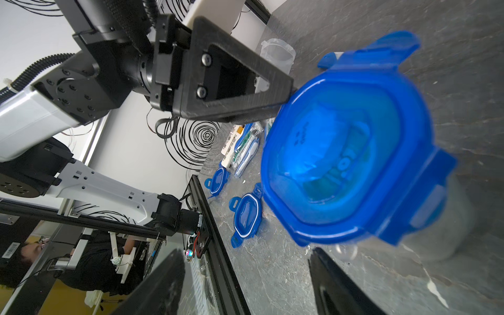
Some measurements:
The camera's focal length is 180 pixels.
end effector aim correction toward the blue lid seen at (329, 125): Right by 41 mm, up by 62 mm
gripper advance to level with the blue lid seen at (329, 125): 23 mm
